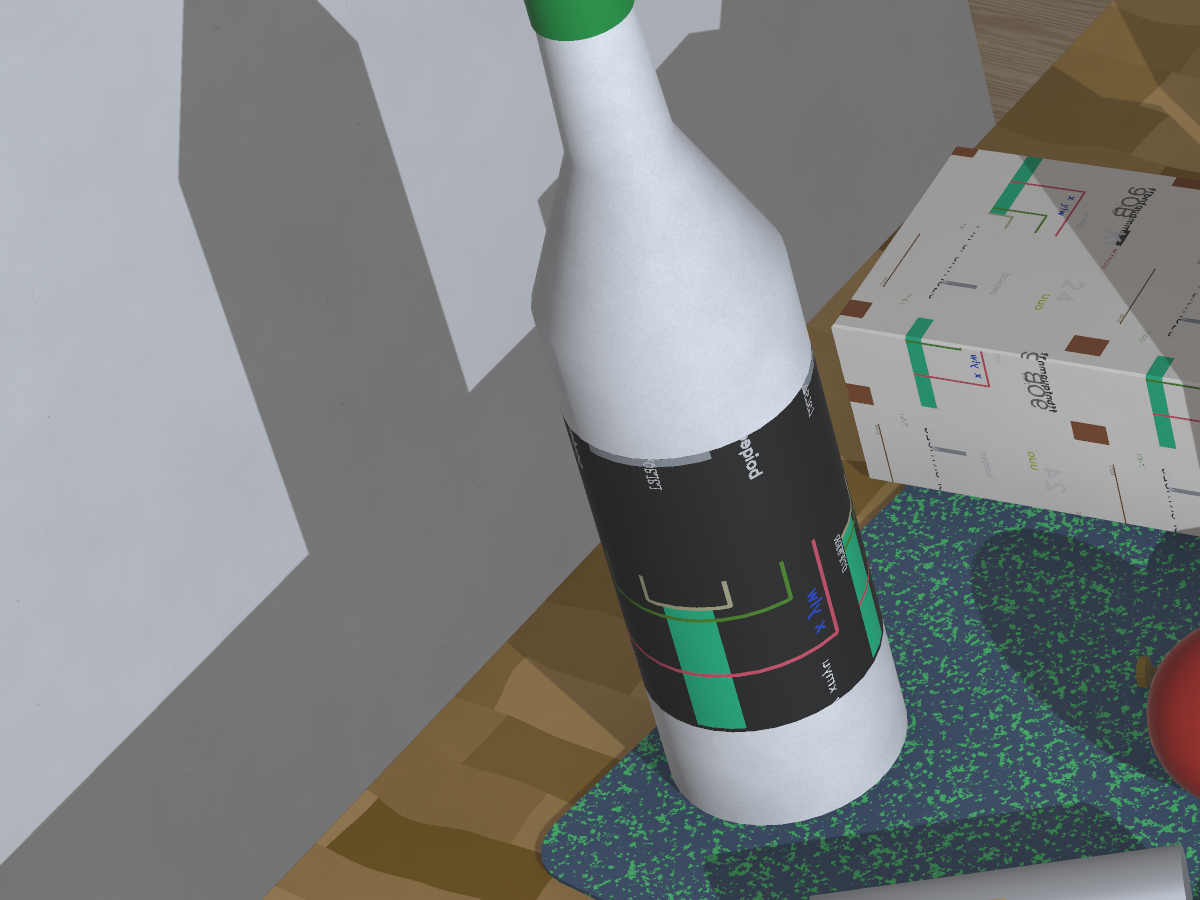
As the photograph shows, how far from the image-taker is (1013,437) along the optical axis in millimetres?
1682

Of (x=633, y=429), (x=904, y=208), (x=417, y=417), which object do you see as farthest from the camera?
(x=904, y=208)

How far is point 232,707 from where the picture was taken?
72.98 inches

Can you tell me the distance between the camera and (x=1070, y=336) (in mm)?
1656

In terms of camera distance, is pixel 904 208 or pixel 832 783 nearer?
pixel 832 783

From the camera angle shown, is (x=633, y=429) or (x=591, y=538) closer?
(x=633, y=429)

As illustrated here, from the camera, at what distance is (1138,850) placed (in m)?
1.538

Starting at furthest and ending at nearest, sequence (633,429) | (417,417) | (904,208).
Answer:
(904,208)
(417,417)
(633,429)

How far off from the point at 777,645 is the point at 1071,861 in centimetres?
10.9

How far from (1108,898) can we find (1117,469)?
0.618ft

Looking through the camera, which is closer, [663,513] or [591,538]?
[663,513]

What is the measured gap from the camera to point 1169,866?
60.11 inches

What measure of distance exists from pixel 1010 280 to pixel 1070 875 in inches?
9.19

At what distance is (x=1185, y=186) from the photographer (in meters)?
1.701

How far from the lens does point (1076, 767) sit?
1.605m

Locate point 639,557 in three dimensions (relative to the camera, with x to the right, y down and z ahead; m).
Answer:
(0.012, 0.032, 1.556)

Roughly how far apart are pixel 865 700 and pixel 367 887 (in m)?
0.168

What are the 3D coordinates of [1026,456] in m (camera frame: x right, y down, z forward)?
(0.136, 0.002, 1.685)

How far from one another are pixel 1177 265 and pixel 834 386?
150 millimetres

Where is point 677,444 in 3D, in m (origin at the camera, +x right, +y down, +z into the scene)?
(0.022, -0.002, 1.518)

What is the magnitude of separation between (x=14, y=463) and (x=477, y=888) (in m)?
0.228

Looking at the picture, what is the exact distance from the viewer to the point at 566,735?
1.671 metres

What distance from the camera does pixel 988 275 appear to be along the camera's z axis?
168.9 centimetres
